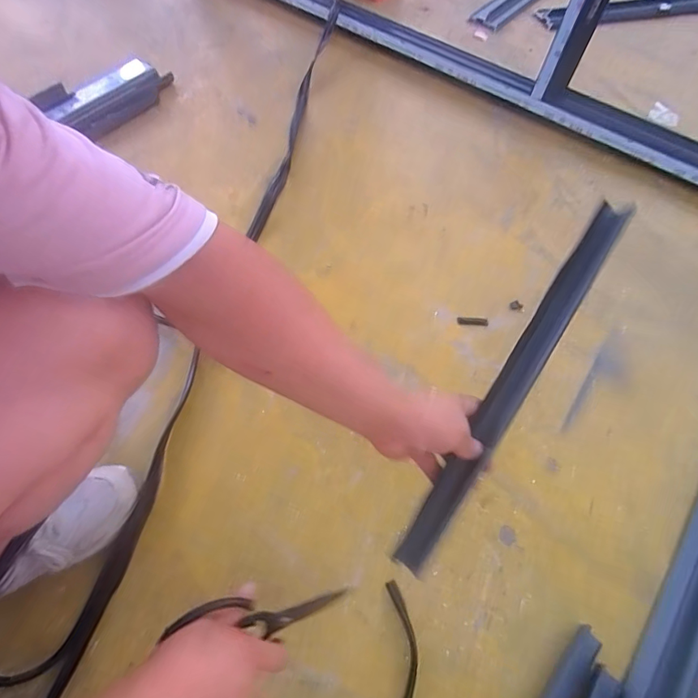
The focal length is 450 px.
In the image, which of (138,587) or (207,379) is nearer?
(138,587)

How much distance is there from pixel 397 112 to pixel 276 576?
3.507 ft

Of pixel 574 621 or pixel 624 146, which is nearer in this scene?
pixel 574 621

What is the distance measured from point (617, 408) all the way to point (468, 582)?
35.7 cm

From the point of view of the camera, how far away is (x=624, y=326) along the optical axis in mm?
792

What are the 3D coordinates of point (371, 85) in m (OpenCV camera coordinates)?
(0.060, -0.688, 1.187)

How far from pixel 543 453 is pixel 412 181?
2.018ft

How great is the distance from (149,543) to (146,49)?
123.1 cm

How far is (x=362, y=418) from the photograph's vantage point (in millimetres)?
390

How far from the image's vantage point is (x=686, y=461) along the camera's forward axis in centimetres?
64.7

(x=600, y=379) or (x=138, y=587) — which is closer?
(x=138, y=587)

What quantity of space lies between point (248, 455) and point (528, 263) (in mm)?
613

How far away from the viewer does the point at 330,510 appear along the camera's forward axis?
595mm

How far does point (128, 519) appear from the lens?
56.9cm

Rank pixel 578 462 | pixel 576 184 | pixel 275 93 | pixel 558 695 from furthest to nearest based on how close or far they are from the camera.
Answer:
pixel 275 93, pixel 576 184, pixel 578 462, pixel 558 695

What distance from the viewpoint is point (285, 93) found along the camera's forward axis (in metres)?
1.114

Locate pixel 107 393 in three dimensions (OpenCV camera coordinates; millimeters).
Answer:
(-167, 31, 313)

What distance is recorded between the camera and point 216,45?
122.8 centimetres

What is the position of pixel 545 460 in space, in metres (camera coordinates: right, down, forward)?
(0.280, 0.159, 0.647)

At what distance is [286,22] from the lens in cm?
127.2

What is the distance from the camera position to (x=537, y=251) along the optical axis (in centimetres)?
87.1

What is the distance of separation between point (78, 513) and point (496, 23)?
1.630 meters

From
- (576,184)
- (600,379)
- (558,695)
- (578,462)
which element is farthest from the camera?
(576,184)
